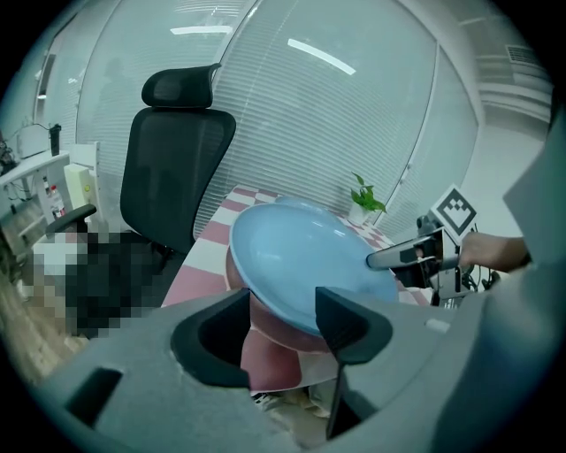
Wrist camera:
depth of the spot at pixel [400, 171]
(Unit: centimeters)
63.0 cm.
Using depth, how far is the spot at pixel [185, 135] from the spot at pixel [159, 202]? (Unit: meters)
0.245 m.
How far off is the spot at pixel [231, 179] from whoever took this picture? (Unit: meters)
0.578 m.
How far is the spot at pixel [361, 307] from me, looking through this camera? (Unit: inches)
2.3 in.
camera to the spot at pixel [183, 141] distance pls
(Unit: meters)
0.326 m.
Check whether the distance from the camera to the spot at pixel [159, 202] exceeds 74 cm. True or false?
False.
